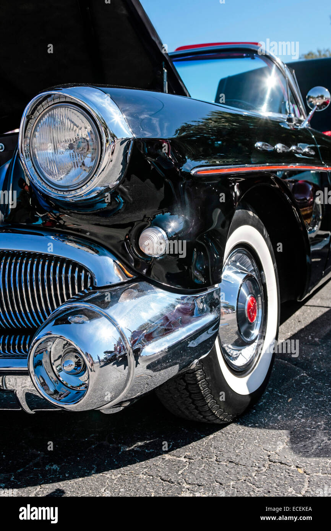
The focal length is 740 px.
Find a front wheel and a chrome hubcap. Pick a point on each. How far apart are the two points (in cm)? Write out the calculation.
Front wheel: pixel (236, 332), depth ≈ 199.0 cm
Chrome hubcap: pixel (241, 310), depth ≈ 200.8 cm
Gap in the image plane ≈ 6.1 cm
Depth gap = 200.8 - 199.0 = 1.8 cm
Distance = √(gap in the image plane² + depth gap²) = √(6.1² + 1.8²) = 6.4 cm
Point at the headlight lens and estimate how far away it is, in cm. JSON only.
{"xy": [65, 146], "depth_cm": 166.1}
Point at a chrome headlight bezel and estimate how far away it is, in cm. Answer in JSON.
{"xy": [106, 138], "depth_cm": 163.0}
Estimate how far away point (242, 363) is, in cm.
204.7
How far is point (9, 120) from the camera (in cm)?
230.8
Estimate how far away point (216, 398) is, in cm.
189.5
